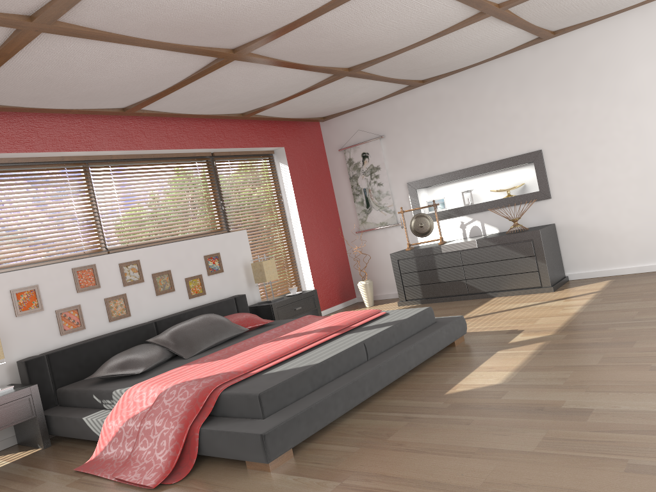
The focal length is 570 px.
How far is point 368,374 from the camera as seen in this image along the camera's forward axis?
322 centimetres

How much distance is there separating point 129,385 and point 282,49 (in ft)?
8.35

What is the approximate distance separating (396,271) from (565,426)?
405 cm

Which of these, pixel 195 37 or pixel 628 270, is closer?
pixel 195 37

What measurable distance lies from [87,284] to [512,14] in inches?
157

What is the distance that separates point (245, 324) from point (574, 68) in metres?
3.97

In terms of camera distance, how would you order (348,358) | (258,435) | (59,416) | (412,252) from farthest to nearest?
1. (412,252)
2. (59,416)
3. (348,358)
4. (258,435)

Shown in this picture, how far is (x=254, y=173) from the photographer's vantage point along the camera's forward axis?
672 centimetres

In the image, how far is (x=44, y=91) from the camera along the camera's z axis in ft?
12.6

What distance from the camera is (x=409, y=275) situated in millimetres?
6337

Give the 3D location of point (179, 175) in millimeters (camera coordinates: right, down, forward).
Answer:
(-1532, -725, 5869)

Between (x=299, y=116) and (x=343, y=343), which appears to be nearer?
(x=343, y=343)

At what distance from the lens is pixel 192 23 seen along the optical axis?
323 cm

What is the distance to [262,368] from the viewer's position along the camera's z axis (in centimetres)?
322

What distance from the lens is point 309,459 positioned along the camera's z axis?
8.64 feet

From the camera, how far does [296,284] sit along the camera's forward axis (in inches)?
271

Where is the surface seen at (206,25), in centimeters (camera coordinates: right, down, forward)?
(-70, -128, 330)

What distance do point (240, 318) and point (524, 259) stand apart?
2.78m

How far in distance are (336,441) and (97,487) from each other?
1.23 meters

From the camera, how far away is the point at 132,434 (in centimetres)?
311

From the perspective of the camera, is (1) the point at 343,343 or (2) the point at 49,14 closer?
(2) the point at 49,14

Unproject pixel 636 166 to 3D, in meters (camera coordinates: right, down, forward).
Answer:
(2.89, -0.75, 5.32)

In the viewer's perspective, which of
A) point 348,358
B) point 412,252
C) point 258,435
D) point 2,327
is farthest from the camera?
point 412,252
